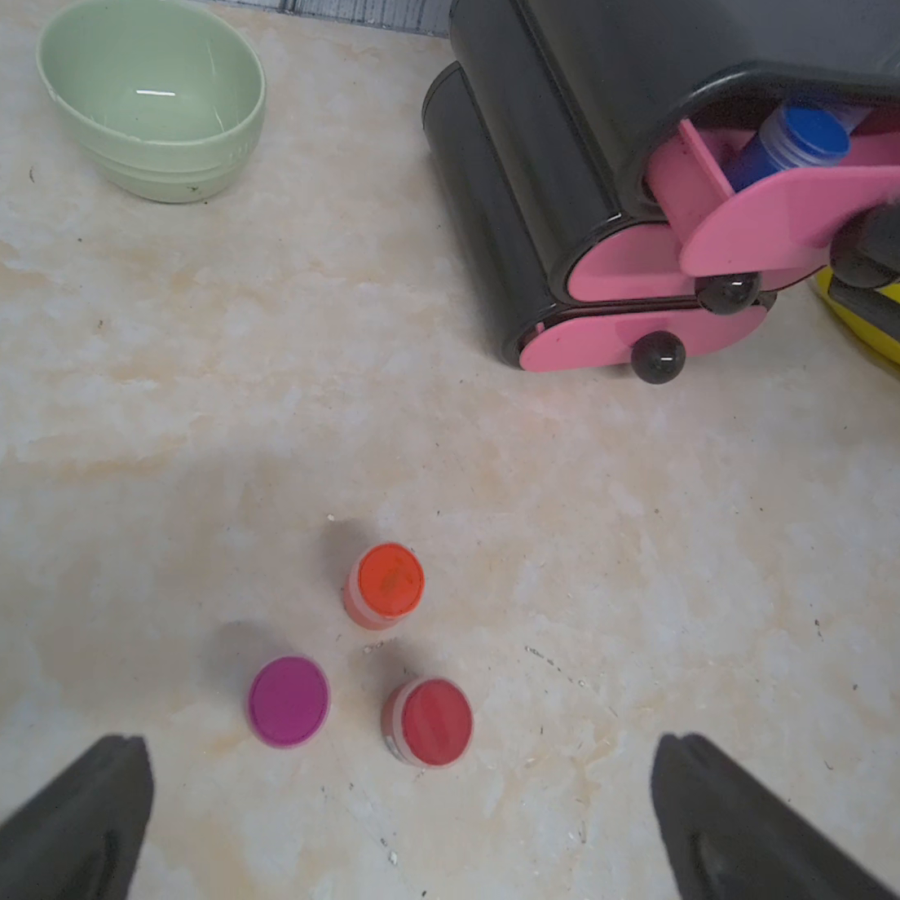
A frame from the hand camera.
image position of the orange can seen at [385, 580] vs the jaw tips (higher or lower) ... higher
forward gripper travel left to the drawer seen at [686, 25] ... 19.5 cm
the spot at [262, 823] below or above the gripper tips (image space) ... below
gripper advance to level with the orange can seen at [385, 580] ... 12.4 cm
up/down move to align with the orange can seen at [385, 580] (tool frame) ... down: 7.2 cm
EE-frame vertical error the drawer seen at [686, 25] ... up: 12.5 cm
